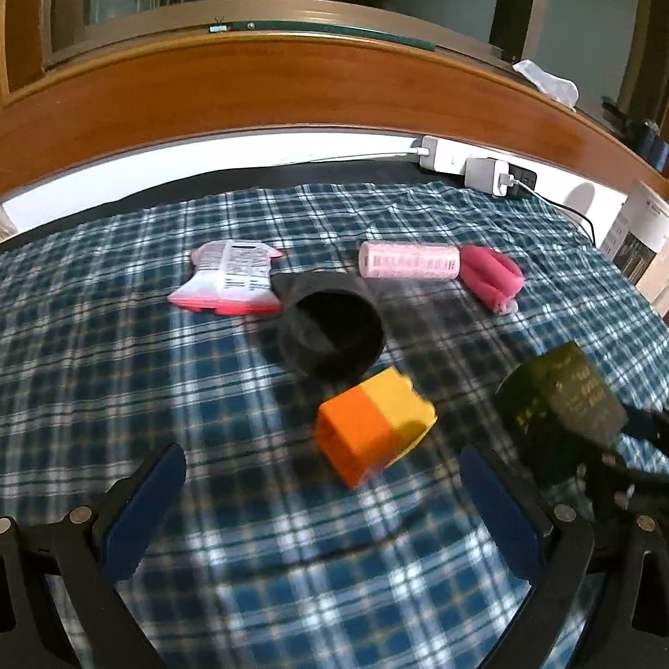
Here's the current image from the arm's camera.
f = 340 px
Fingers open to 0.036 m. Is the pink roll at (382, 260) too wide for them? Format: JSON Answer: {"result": false}
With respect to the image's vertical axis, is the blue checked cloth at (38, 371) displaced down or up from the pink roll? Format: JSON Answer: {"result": "down"}
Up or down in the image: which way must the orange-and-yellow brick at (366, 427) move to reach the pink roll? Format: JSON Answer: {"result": "up"}
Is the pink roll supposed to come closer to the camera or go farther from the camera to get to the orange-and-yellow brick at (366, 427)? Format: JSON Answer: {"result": "closer"}
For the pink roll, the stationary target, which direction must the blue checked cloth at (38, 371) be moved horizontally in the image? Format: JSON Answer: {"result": "right"}
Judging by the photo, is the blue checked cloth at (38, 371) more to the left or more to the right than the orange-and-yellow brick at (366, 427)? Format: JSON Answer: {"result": "left"}
